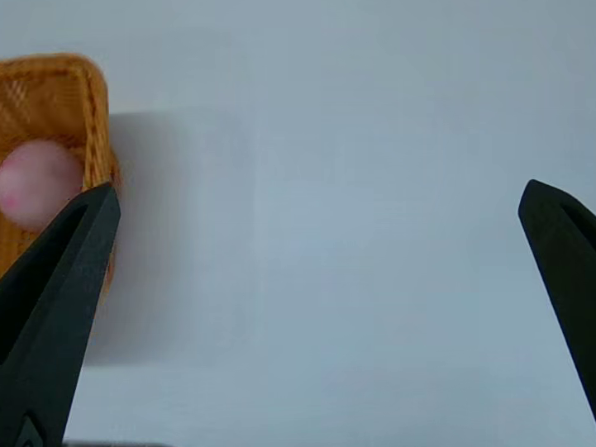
The distance between the lens and point <224, 154> is 41.6 cm.
Measured from the camera, point <55, 81> is 36.3 cm away.
Point <55, 81> lies at a distance from point <164, 68> of about 9.9 cm.
From where the picture was taken, point <415, 32> is about 41.6 cm away.
The distance from the camera to point <354, 33> is 42.2 cm.
